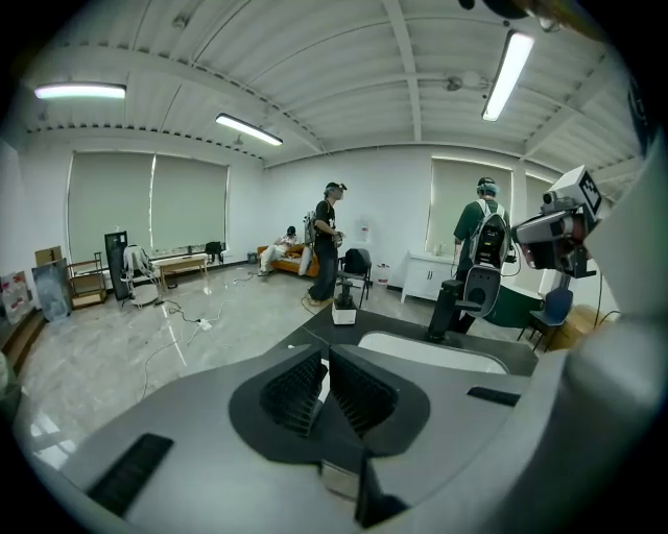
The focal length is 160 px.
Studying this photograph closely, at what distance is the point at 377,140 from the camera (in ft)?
8.59

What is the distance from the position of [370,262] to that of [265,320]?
5.818 ft

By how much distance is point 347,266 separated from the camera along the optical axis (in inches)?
98.12

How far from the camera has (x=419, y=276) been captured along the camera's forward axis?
7.993 feet

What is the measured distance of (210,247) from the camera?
338.6 centimetres

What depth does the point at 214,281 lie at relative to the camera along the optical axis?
287.5 cm

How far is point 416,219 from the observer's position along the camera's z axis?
9.258 ft

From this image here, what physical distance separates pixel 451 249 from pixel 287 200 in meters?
4.13

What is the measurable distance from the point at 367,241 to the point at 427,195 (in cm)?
152.6

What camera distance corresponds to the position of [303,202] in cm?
386.7

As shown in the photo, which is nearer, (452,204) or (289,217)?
(452,204)

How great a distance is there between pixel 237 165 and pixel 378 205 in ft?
12.93

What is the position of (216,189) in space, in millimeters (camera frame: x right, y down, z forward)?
(-3055, -2037, 3319)

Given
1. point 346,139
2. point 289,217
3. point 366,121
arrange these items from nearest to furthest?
point 366,121, point 346,139, point 289,217

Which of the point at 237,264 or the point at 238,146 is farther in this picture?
the point at 237,264

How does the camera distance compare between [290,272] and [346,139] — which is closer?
[346,139]

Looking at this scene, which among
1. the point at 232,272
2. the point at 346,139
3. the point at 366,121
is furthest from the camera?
the point at 232,272

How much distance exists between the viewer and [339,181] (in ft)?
11.03

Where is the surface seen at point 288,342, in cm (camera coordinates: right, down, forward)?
(-13.4, 22.6, 43.4)

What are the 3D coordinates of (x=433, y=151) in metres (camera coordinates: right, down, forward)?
(1.989, -2.302, 2.411)

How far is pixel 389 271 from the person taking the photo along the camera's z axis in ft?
10.47

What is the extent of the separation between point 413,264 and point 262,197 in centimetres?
462.2

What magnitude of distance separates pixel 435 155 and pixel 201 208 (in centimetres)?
540.2
